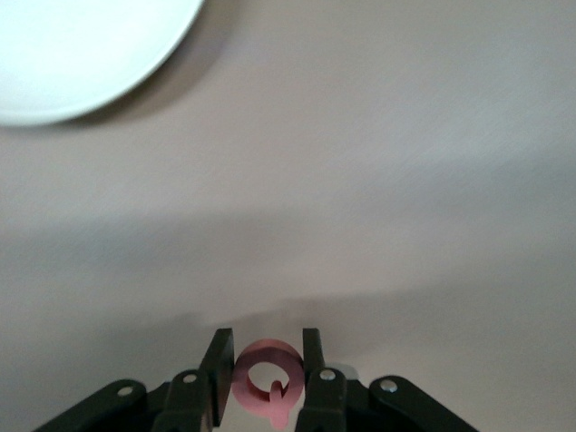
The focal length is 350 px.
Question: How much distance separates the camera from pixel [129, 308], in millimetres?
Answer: Approximately 208 mm.

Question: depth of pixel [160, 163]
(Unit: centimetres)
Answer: It's 20.3 cm away.

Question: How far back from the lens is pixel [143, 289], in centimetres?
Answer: Roughly 20.7 cm from the viewpoint.

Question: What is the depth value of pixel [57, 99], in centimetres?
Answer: It's about 18.9 cm away.

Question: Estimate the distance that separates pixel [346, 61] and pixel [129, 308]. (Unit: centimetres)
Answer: Just about 19.1 cm.

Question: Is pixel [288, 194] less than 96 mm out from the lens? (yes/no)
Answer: No

